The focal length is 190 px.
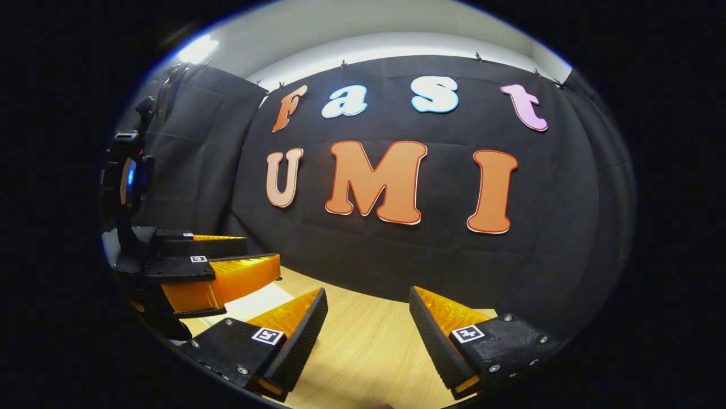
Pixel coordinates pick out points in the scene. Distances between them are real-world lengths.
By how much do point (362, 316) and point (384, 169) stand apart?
57.6 centimetres

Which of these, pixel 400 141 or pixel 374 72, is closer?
pixel 400 141

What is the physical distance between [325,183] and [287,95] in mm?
797

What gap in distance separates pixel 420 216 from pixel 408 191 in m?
0.10

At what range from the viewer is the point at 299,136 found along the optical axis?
2.493 feet

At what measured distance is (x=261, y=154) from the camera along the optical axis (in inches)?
34.19

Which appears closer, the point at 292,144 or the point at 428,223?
the point at 428,223

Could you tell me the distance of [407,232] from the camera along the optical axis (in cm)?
57.1

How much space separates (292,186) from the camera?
0.75 m

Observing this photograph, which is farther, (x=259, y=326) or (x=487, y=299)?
(x=487, y=299)

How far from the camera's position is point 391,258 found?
607mm

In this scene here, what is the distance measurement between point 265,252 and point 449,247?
0.91m

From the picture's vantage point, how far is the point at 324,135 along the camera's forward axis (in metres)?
0.70

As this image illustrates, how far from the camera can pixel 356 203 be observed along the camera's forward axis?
0.63 metres

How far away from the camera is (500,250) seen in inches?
17.96

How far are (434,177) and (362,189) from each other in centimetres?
24.4

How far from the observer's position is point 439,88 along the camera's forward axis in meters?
0.50

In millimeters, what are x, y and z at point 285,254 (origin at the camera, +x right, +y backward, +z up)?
(-401, -819, -251)

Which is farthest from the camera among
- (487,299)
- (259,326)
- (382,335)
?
(487,299)

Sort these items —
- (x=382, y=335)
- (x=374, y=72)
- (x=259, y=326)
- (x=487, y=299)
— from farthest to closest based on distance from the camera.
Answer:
1. (x=374, y=72)
2. (x=487, y=299)
3. (x=382, y=335)
4. (x=259, y=326)

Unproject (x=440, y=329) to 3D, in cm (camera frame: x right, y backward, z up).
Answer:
(4.2, -7.5, -7.6)

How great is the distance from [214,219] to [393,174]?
106.1cm

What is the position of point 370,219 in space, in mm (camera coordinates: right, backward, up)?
(15, -616, -36)
